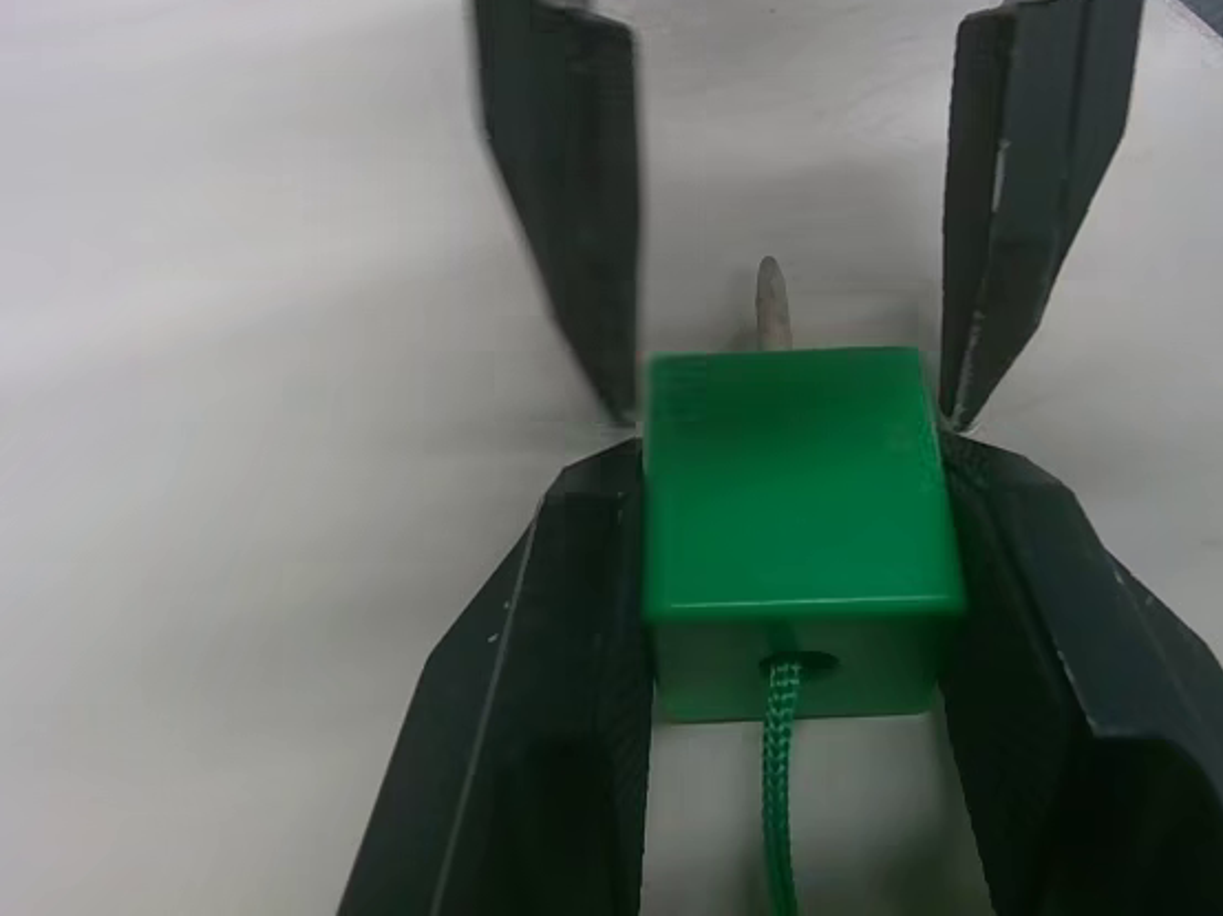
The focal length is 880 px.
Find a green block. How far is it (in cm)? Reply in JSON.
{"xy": [798, 519], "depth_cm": 7.5}
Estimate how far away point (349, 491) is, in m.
0.115
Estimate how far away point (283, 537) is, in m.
0.112
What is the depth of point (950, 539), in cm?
7.4
